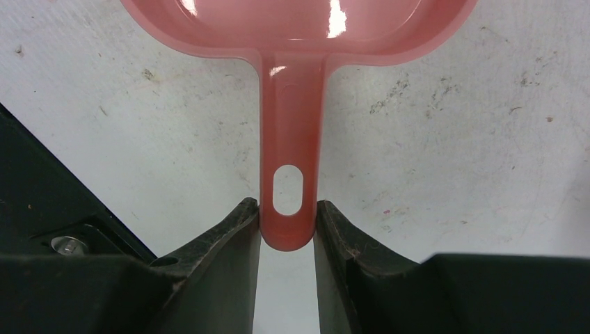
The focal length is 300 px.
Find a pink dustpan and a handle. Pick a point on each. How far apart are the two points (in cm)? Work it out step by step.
Pink dustpan: at (300, 37), depth ≈ 13.2 cm
Handle: at (291, 73), depth ≈ 11.3 cm
Gap in the image plane ≈ 2.2 cm
Depth gap = 13.2 - 11.3 = 1.9 cm
Straight-line distance = √(gap in the image plane² + depth gap²) = √(2.2² + 1.9²) = 2.9 cm
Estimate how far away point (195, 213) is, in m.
0.251
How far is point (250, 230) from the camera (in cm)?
10.6
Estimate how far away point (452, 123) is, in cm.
20.5
